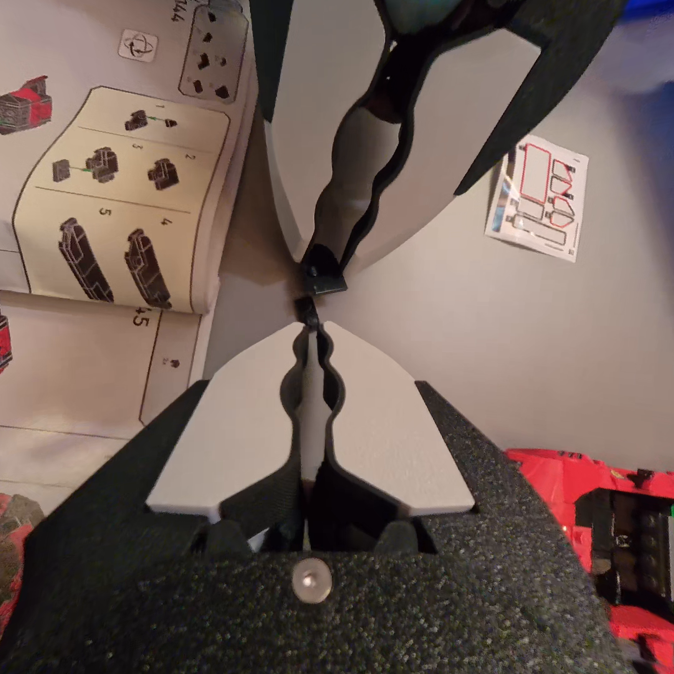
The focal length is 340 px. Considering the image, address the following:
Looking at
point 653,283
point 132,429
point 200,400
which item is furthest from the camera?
point 653,283

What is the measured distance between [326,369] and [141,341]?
0.291 feet

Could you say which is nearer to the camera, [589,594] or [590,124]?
[589,594]

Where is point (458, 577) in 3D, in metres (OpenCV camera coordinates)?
(0.018, 0.036, 0.051)

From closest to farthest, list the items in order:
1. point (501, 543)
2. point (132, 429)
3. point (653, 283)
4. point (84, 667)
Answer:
point (84, 667), point (501, 543), point (132, 429), point (653, 283)

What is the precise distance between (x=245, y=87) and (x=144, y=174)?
0.077m

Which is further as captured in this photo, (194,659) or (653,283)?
(653,283)

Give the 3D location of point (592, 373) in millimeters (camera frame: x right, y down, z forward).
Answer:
(129, 19, 179)

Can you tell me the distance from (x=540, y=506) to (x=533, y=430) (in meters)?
0.116

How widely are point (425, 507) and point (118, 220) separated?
13.5 cm

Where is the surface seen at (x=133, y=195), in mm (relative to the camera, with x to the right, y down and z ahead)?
(-78, -53, 124)

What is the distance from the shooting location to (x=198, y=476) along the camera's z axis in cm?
6.6

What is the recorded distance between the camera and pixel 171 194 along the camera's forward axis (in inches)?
5.05

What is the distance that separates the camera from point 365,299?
164mm

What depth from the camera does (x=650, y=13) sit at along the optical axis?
0.771 ft

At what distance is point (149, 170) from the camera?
0.434 ft

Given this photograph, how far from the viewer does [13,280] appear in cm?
12.1

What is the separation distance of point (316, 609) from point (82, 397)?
13.3cm

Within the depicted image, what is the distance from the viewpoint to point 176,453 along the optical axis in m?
0.071

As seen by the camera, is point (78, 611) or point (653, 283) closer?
point (78, 611)

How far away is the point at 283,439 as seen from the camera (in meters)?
0.076

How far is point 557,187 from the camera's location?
0.196 meters

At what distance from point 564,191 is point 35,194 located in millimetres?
249
